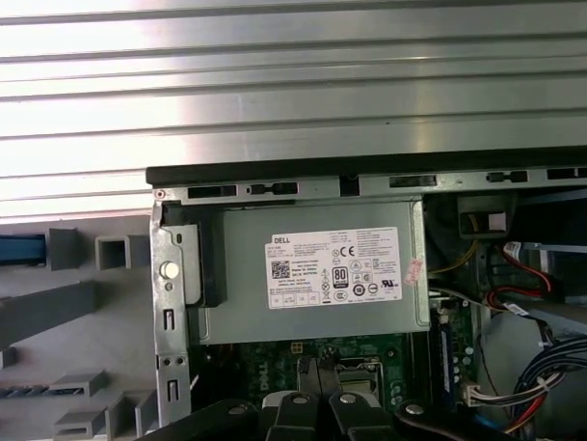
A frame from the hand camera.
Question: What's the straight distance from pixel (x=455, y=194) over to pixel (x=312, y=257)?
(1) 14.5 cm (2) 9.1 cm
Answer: 2

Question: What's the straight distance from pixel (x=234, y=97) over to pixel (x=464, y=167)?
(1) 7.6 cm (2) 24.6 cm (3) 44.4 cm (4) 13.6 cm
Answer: 2

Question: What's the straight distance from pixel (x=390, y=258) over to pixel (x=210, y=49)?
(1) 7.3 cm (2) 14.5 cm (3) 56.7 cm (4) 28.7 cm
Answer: 4

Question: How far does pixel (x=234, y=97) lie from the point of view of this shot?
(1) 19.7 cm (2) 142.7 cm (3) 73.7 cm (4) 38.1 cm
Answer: 4

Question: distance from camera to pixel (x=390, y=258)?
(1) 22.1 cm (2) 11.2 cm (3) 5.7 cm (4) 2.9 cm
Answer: 1

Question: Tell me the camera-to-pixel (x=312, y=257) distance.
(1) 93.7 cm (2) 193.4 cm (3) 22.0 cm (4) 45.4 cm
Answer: 3

